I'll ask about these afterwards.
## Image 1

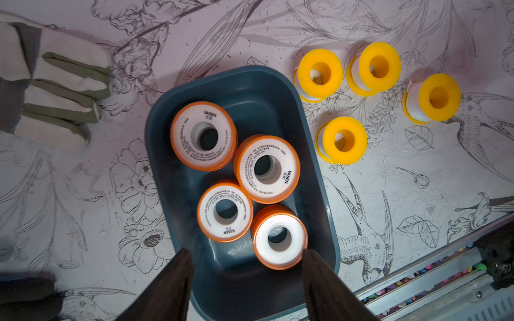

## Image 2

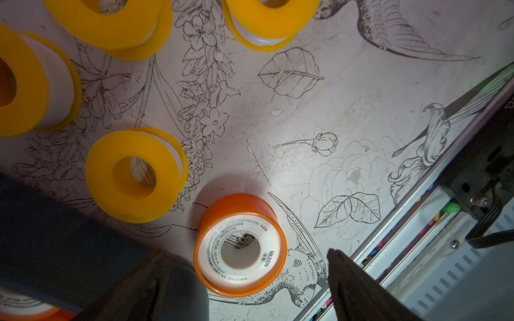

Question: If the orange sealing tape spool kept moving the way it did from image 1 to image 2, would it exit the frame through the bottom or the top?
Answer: the bottom

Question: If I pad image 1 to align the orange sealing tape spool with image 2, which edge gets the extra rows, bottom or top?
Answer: top

